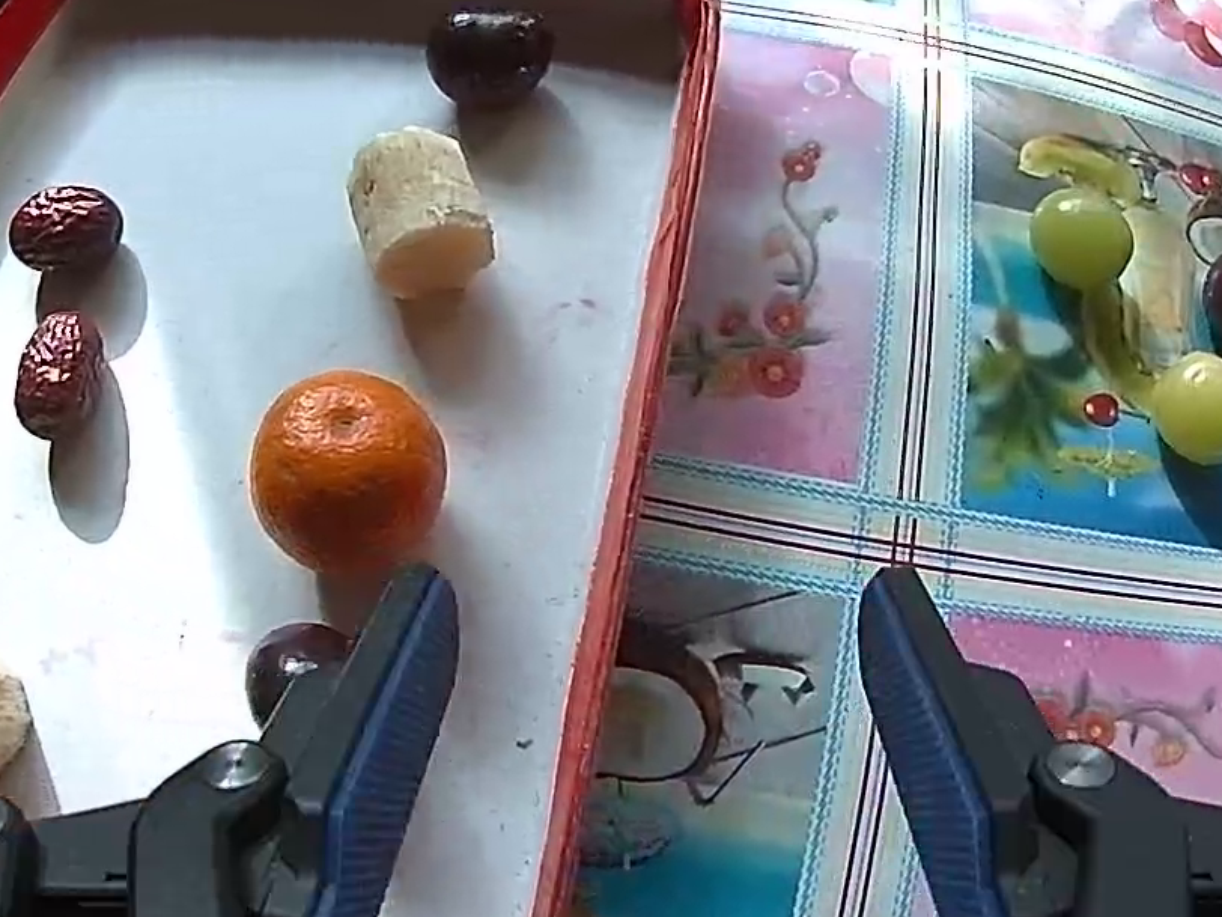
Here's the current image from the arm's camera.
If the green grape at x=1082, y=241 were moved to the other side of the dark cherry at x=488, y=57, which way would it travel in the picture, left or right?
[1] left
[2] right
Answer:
1
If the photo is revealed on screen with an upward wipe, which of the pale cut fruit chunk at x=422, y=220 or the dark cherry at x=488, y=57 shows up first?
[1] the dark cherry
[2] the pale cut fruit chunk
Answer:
2
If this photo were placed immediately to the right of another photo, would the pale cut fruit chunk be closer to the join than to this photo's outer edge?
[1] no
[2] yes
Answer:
2
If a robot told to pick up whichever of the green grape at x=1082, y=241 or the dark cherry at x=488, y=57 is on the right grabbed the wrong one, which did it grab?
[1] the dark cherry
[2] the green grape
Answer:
1
